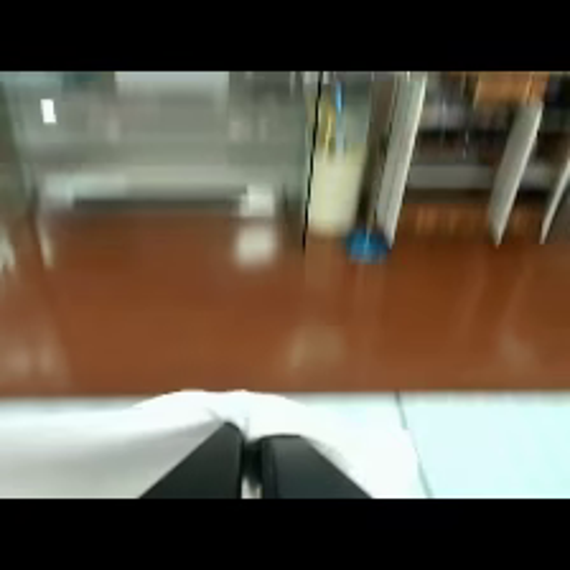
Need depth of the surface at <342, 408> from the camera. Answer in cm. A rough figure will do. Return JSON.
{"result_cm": 97}
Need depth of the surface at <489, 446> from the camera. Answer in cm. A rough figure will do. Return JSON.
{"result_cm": 91}
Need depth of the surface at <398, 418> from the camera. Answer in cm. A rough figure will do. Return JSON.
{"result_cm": 96}
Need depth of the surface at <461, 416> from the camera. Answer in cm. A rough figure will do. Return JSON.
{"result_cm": 96}
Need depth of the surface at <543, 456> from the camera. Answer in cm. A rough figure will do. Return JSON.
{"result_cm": 90}
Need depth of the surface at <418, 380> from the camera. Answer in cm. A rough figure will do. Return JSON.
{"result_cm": 104}
